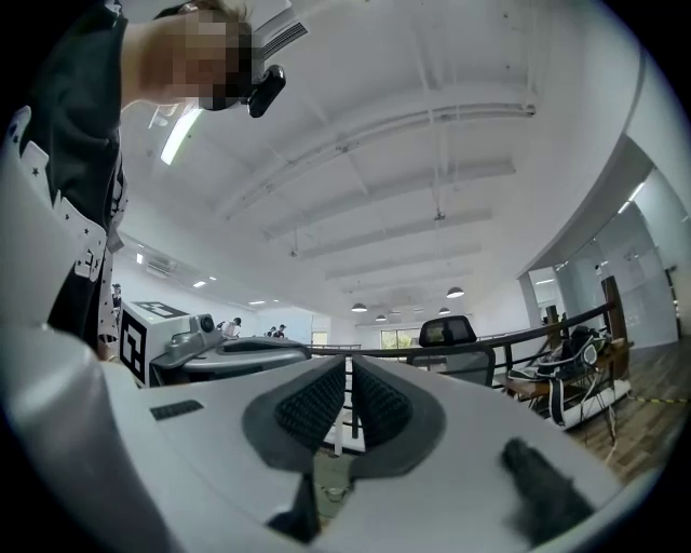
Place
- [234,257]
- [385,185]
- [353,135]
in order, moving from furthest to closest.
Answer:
[234,257] → [385,185] → [353,135]

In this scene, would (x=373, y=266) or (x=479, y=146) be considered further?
(x=373, y=266)

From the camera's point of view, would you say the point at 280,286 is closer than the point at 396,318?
Yes

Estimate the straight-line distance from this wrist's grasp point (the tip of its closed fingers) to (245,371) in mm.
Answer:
87

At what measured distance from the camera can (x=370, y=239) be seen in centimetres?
421.8

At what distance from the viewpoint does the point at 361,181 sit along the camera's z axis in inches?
100.89

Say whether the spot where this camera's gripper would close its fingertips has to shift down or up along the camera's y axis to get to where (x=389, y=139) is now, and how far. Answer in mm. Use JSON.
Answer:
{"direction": "up", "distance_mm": 1999}

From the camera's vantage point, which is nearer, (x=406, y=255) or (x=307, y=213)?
(x=307, y=213)

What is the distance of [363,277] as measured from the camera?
607.5 centimetres

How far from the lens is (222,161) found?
73.12 inches

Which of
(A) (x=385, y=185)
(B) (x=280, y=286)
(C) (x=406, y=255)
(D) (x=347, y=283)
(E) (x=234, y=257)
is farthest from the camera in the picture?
(D) (x=347, y=283)

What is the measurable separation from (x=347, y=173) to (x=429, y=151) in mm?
1375

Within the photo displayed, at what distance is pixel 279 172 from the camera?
6.915 feet

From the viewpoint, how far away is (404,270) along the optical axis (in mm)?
5560

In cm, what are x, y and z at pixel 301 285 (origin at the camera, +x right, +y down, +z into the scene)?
(-158.3, 35.4, 512.5)

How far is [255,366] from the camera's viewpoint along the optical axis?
0.381ft

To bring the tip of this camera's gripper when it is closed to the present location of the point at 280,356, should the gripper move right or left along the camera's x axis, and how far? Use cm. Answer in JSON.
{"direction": "left", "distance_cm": 5.6}

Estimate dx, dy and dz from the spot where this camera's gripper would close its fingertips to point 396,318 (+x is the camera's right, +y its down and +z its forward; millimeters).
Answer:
(1958, 1775, 6467)

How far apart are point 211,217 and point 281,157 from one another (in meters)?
2.179

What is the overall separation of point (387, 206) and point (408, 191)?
2.194 feet

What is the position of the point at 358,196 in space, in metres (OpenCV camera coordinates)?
(0.164, -1.532, 2.962)

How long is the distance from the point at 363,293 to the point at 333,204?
4429 mm

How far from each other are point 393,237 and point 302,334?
4672 millimetres

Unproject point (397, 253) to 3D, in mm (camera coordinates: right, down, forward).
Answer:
(1472, -671, 4904)

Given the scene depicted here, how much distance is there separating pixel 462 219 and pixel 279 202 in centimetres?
413.5

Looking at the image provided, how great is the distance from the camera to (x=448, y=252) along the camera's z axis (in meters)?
4.582

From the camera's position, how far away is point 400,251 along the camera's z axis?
4794 mm
